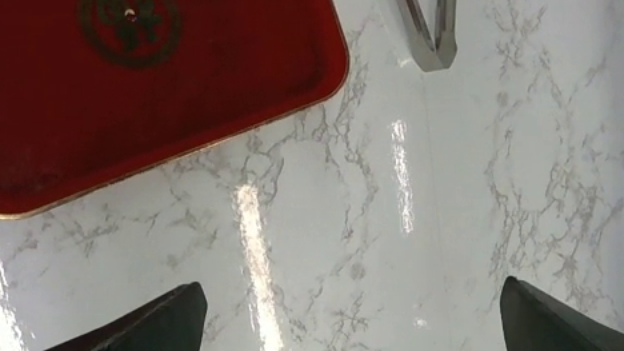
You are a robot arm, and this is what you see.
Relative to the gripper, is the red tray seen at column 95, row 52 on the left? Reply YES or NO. YES
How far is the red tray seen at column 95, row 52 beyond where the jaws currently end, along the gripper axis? 18 centimeters
